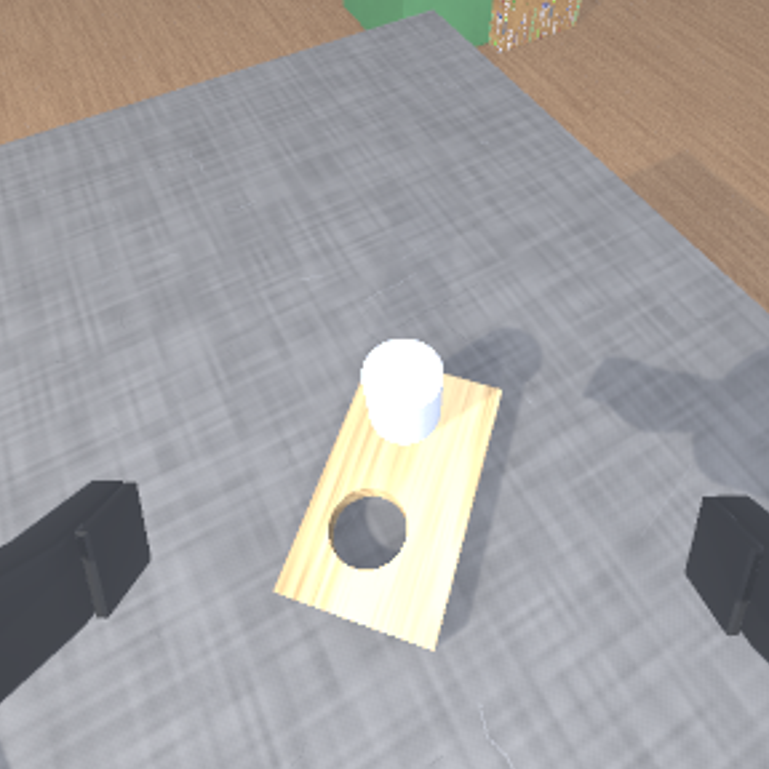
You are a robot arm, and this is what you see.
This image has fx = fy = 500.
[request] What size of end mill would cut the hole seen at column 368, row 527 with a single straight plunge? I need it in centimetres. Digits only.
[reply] 3.3
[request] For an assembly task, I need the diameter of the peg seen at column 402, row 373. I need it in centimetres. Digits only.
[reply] 3.3
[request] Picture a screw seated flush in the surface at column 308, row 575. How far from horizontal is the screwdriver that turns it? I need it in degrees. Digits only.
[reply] 90
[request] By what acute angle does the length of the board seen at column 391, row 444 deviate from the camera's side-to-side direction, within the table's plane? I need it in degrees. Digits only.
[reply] 71
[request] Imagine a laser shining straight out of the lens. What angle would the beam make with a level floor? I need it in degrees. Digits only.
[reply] 63
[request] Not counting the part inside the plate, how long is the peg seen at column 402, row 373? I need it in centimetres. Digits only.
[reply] 3.7
